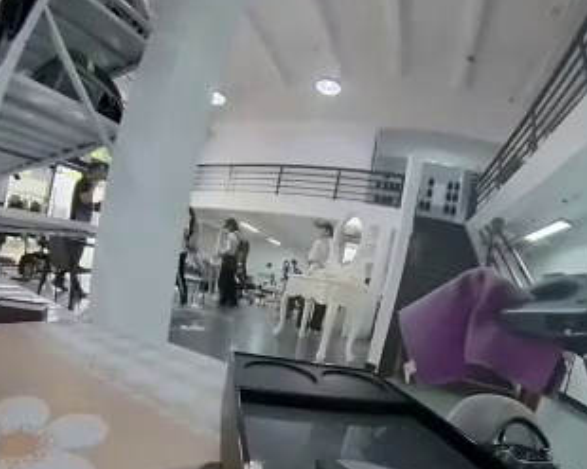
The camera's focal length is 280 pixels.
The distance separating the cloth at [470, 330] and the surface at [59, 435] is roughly 0.5m.
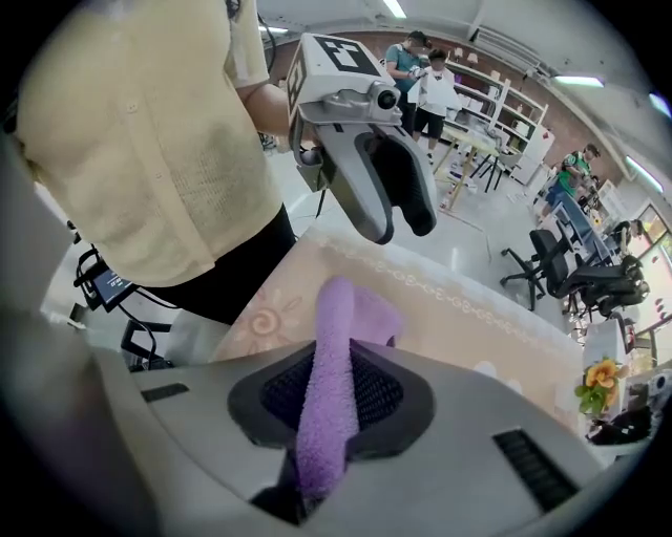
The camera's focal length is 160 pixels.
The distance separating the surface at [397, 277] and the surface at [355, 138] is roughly 0.2m.
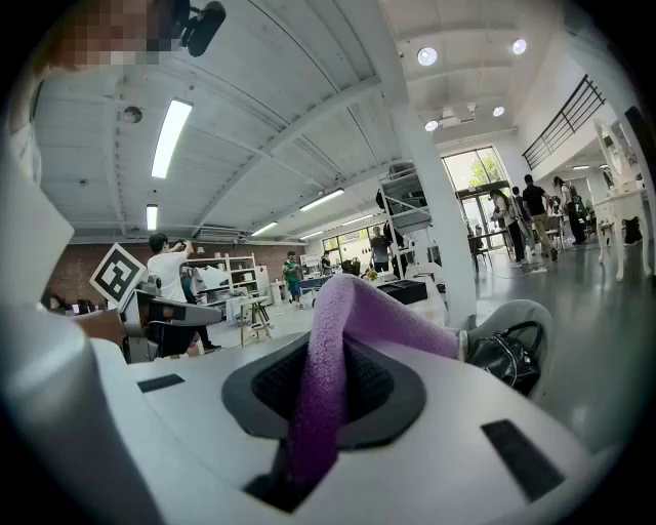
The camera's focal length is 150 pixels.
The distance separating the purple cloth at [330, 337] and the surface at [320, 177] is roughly 3.5m.
